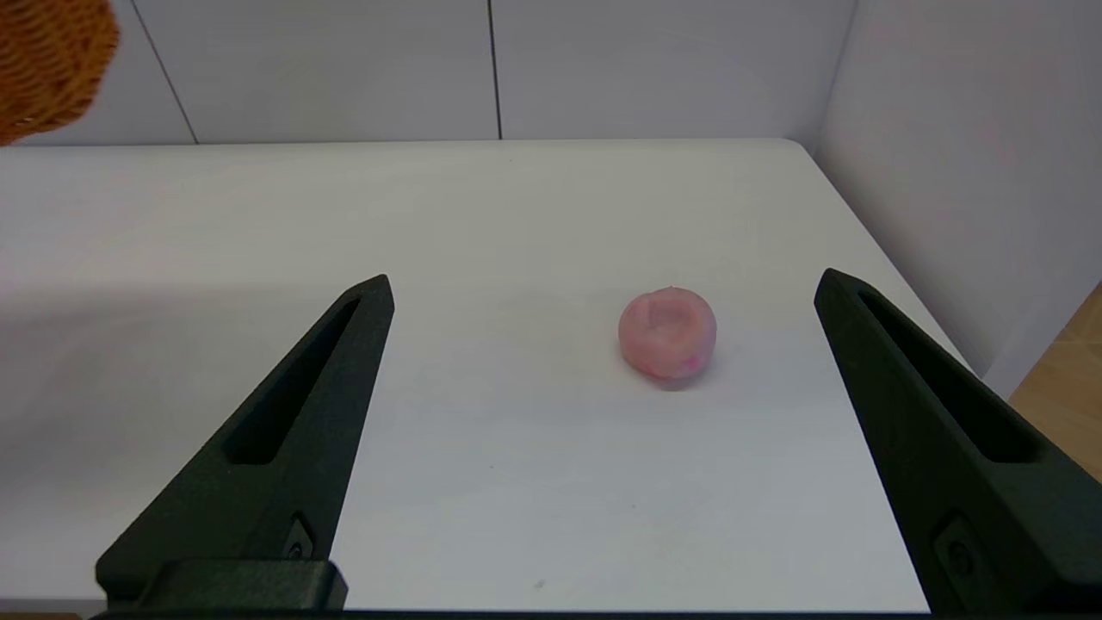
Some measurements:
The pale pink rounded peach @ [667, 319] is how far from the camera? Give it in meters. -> 0.340 meters
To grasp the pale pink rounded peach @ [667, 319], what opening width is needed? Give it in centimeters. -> 5.8 centimeters
